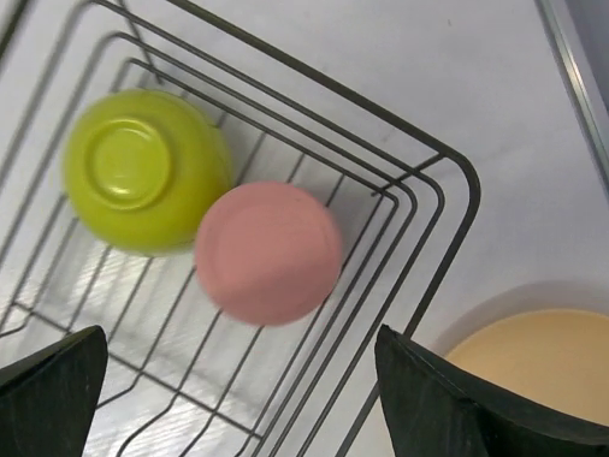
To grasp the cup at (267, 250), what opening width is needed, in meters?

~0.061 m.

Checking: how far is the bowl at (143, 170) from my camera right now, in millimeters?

~266 mm.

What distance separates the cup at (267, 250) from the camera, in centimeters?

~19.4 cm.

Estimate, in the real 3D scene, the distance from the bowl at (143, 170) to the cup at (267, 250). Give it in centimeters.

~11.1 cm.

